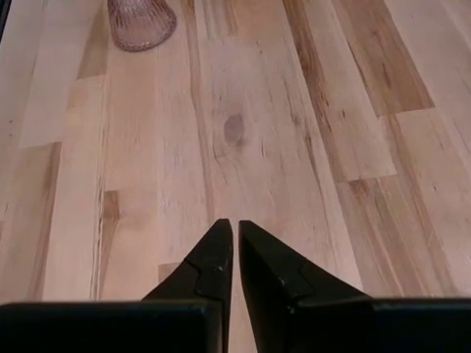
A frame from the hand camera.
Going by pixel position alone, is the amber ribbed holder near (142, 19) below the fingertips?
no
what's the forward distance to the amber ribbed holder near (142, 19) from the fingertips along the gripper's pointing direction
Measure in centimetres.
24.1
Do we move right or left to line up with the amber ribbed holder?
left
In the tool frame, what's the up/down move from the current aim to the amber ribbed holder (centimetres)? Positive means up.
9.2
